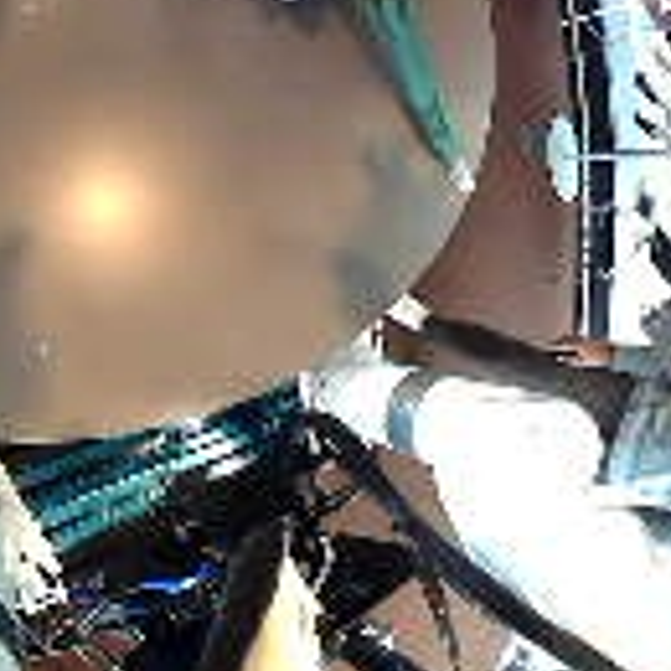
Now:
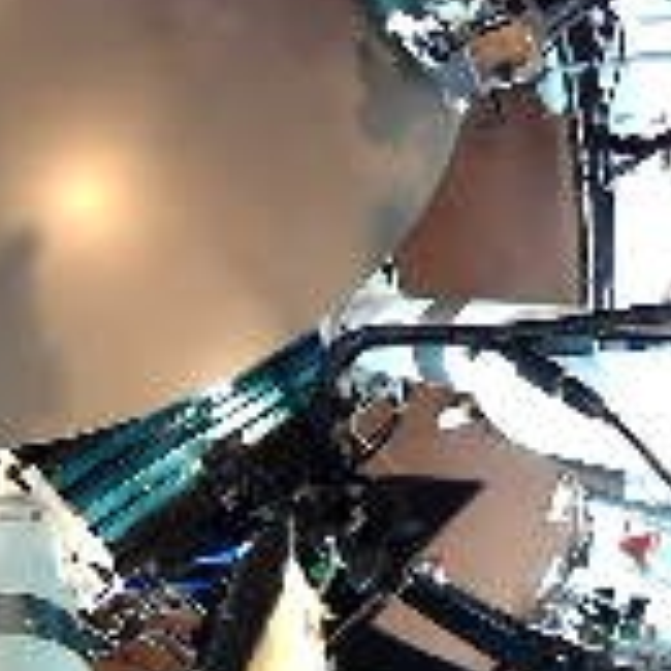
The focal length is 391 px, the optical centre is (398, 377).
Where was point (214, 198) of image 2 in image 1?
[216, 239]
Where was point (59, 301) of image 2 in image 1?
[51, 309]
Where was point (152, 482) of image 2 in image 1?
[110, 501]
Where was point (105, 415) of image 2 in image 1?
[84, 423]
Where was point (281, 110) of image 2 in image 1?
[294, 165]
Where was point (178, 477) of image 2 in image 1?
[137, 500]
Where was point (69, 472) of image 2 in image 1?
[31, 475]
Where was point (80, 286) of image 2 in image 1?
[73, 298]
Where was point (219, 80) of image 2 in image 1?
[240, 126]
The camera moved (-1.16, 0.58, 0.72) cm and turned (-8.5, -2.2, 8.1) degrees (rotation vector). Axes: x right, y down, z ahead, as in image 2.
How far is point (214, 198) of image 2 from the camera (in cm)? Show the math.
Same point in image 1: (216, 239)
Lens distortion: too large to triangulate
Estimated depth ≈ 26.7 cm
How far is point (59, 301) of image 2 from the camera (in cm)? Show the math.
Same point in image 1: (51, 309)
Lens distortion: too large to triangulate
Estimated depth ≈ 20.3 cm
